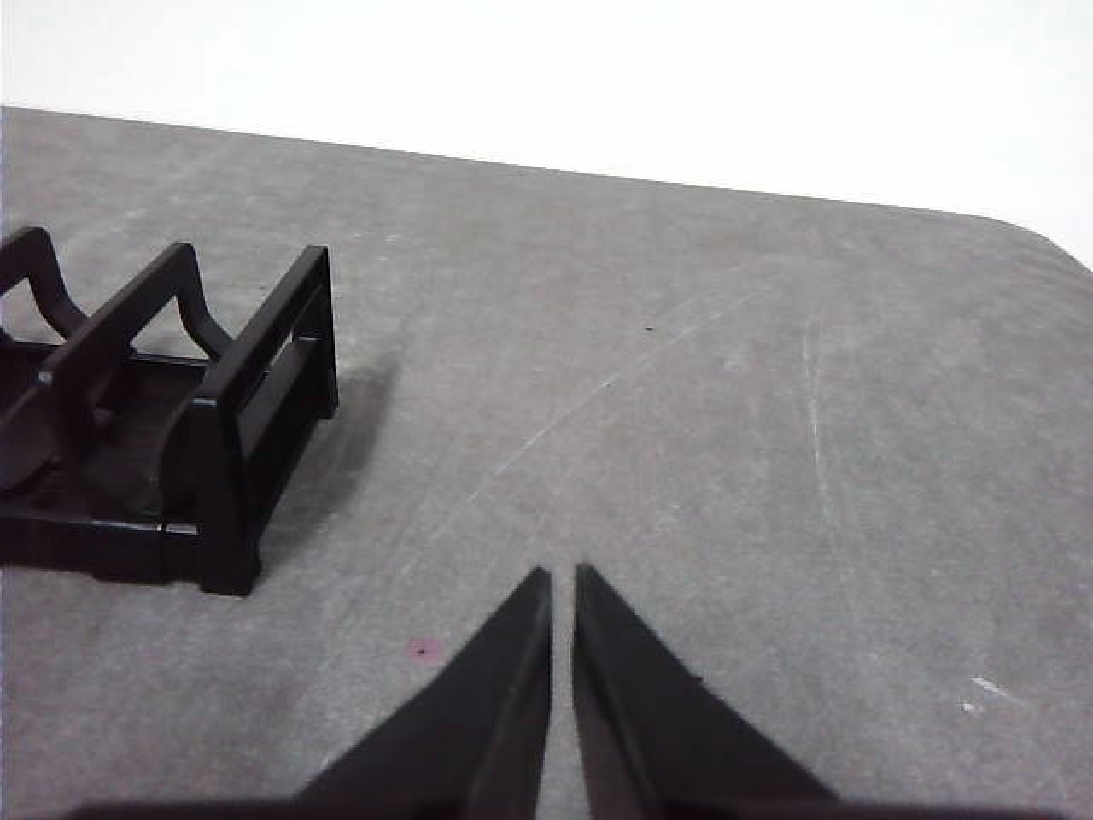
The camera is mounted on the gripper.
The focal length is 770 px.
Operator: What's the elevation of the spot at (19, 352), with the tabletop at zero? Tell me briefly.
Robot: It's 0.017 metres up.
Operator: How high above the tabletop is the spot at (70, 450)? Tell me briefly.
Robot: It's 0.051 metres up.
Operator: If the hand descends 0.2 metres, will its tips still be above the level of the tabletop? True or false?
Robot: False.
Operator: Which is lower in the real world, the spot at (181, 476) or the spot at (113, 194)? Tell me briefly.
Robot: It's the spot at (113, 194).
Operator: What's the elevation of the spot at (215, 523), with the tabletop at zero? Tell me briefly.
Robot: It's 0.030 metres up.
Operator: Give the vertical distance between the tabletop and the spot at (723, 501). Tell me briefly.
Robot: It's 0.000 metres up.
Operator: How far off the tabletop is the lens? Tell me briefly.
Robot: It's 0.209 metres up.
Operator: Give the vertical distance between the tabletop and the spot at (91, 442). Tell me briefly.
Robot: It's 0.049 metres up.
